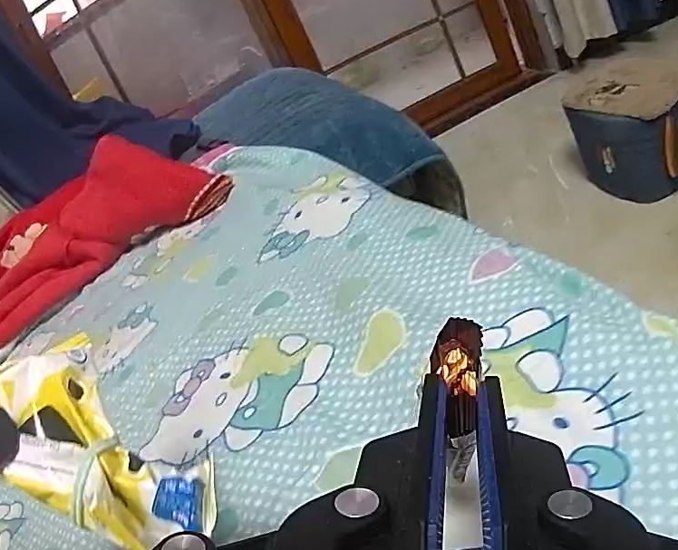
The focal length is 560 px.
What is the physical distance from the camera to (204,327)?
39.5cm

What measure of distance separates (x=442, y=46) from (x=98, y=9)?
128.6cm

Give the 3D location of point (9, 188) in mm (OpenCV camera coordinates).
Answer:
(-863, -207, 1241)

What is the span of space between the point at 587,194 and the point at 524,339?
116.9 cm

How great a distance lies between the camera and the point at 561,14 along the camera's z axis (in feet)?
5.650

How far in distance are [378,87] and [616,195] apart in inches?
42.80

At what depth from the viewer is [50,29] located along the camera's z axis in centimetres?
156.5

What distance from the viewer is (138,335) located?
437 mm

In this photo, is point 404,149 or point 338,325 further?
point 404,149

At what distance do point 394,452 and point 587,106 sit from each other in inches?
48.05

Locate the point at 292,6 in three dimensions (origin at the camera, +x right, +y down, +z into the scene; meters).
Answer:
(-0.191, -0.890, 1.722)

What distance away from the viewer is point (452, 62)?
202.7 centimetres

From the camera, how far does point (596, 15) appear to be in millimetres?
1692

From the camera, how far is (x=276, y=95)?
1.253 metres

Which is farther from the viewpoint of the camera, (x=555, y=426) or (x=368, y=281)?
(x=368, y=281)

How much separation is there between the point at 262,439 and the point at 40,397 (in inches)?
5.07

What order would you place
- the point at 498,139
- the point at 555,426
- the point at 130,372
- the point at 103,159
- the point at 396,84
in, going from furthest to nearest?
the point at 396,84 > the point at 498,139 > the point at 103,159 > the point at 130,372 > the point at 555,426

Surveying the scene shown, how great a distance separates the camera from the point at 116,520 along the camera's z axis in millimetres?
151

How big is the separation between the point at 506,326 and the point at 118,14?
1.832m

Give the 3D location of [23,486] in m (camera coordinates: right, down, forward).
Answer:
(-0.113, 0.071, 0.160)

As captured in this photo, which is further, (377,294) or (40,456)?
(377,294)

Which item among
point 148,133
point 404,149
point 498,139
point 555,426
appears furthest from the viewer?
point 498,139

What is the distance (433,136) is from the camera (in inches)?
77.69
